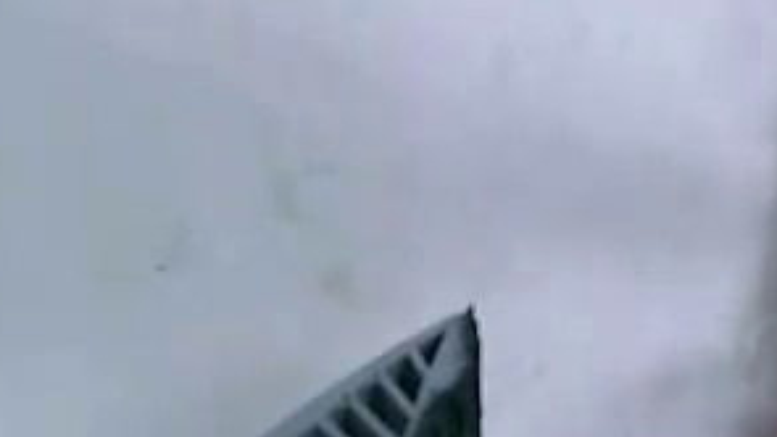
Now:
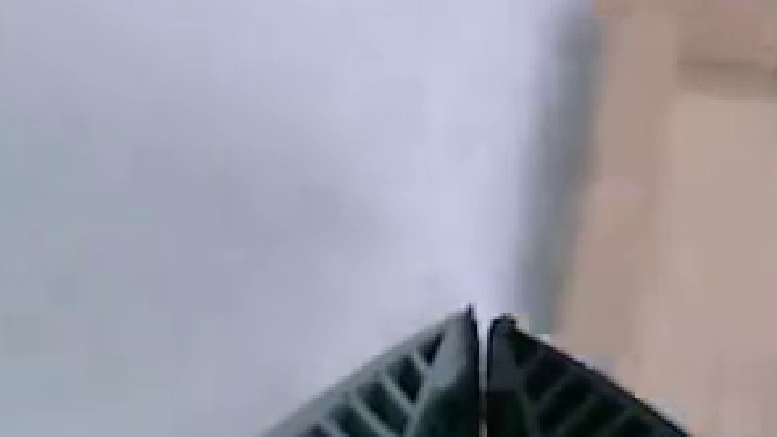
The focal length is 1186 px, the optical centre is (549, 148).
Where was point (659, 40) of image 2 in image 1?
out of view
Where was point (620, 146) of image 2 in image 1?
out of view
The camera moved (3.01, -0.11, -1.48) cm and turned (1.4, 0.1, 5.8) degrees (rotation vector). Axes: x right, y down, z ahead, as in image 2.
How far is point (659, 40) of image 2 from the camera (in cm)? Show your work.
In image 1: out of view, so can't triangulate
Depth by eye ~ 15.1 cm
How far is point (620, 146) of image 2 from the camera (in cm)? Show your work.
In image 1: out of view, so can't triangulate
Depth by eye ~ 15.2 cm
